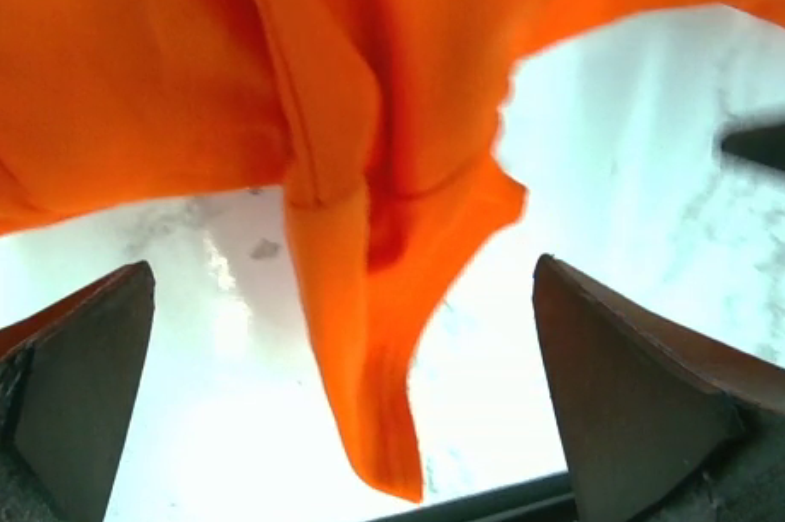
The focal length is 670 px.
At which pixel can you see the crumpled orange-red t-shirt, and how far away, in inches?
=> (135, 38), 6.4 inches
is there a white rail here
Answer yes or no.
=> No.
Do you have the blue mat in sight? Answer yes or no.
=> No.
